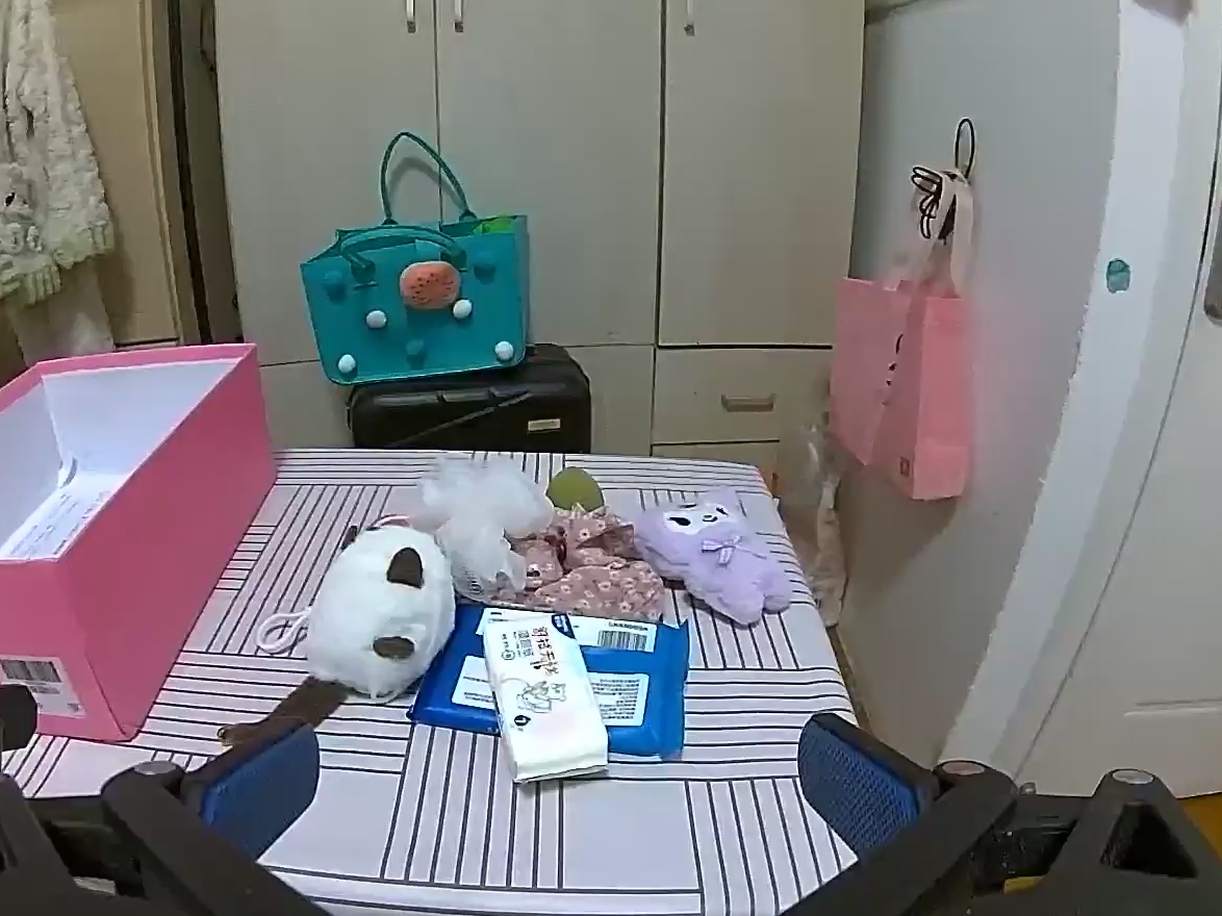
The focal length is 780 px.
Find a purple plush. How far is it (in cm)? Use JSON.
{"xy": [703, 544], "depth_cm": 42.3}
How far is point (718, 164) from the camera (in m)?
1.067
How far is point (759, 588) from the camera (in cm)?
40.7
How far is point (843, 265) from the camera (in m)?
1.160
